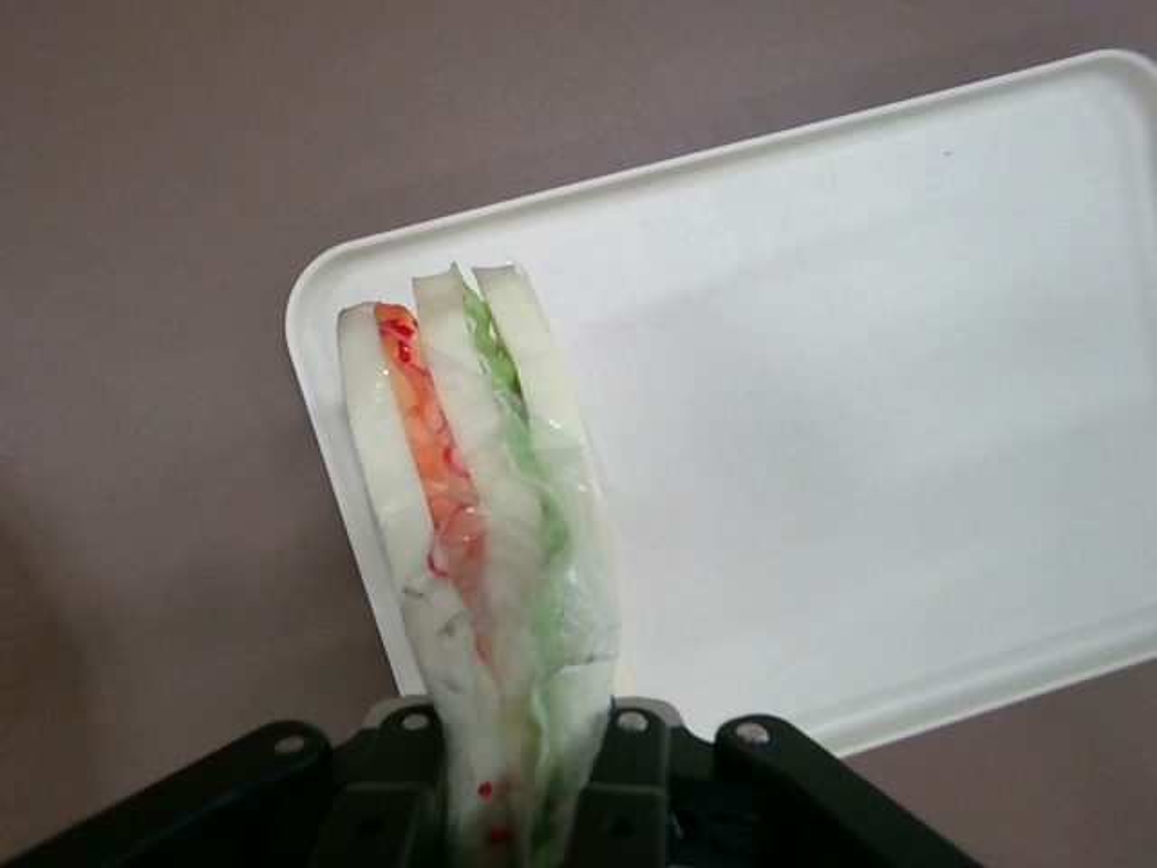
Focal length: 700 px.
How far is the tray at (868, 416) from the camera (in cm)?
31.0
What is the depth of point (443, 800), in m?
0.106
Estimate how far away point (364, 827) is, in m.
0.086
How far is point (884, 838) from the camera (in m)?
0.089
